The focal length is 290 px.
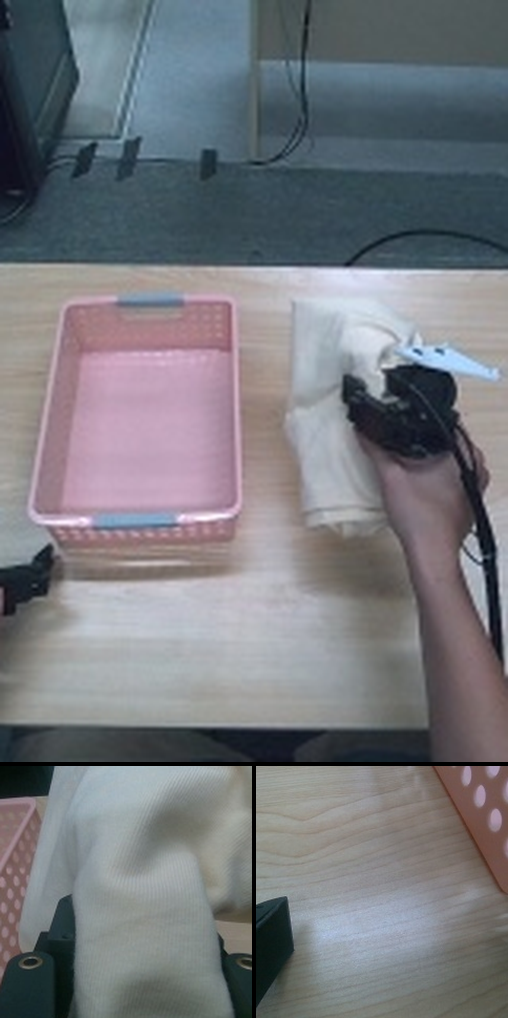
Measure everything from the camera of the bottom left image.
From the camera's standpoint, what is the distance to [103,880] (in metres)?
0.071

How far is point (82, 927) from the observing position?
2.83 inches

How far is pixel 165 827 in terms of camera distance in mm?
77

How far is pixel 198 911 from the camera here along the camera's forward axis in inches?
2.68

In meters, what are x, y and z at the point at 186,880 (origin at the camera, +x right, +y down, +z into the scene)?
(0.015, -0.003, 0.072)

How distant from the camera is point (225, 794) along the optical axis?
3.37 inches

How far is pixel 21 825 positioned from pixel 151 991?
0.234m

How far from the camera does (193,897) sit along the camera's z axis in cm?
6.9

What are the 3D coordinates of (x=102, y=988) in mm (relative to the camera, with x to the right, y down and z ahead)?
(-5, 21, 63)

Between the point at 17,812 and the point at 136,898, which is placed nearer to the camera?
the point at 136,898

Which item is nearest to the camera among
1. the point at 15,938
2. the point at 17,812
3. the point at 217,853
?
the point at 217,853

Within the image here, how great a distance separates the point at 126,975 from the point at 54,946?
23mm

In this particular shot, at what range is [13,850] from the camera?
243mm

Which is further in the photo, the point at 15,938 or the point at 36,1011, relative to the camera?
the point at 15,938

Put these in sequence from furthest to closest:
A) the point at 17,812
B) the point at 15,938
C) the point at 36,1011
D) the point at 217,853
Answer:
the point at 17,812, the point at 15,938, the point at 217,853, the point at 36,1011

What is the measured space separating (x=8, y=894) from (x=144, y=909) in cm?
20.6

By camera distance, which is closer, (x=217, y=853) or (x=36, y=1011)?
(x=36, y=1011)

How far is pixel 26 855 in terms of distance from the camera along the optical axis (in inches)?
10.44

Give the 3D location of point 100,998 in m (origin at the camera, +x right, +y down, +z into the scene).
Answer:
(-0.006, 0.024, 0.063)

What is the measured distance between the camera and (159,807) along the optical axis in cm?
7.4

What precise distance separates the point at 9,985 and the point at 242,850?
2.77 inches

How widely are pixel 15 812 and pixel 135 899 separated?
0.267 metres

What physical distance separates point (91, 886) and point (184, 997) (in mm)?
34
